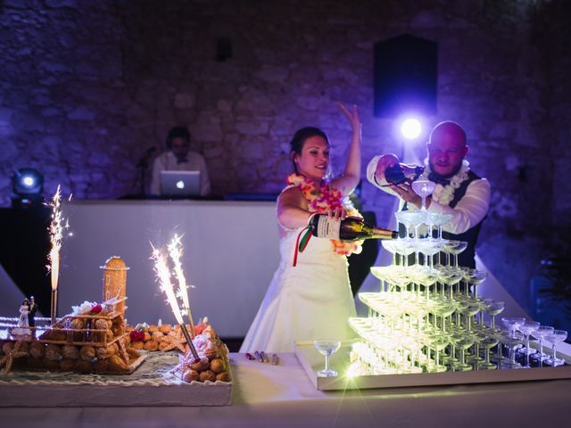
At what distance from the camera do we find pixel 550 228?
662 centimetres

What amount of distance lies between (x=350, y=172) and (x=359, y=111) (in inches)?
143

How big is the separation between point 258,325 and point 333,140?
13.2ft

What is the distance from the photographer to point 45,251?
162 inches

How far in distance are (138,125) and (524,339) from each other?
5307 mm

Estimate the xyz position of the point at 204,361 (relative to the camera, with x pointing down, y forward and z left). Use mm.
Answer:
(381, 1465, 208)

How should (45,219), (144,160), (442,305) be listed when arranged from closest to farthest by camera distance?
(442,305)
(45,219)
(144,160)

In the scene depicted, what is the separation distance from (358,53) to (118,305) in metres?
5.42

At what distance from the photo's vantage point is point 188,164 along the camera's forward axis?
6.00 meters

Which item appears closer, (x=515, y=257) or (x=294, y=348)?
(x=294, y=348)

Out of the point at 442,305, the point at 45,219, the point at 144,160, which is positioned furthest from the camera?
the point at 144,160

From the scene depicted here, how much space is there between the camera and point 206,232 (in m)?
4.02

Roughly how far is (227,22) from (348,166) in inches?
159

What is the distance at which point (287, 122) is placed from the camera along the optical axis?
6441mm

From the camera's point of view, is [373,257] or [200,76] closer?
[373,257]

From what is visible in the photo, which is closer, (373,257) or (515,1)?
(373,257)

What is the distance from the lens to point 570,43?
6.34 metres

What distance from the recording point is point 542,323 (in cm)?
495

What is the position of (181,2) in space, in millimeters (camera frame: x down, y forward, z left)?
(-2362, 6332, 1159)

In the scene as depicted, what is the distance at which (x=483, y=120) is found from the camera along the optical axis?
6641 mm

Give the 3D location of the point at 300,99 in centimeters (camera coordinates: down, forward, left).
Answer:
(-130, 645, -17)

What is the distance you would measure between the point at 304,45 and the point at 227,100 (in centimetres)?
109

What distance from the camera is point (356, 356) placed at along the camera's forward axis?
181 cm
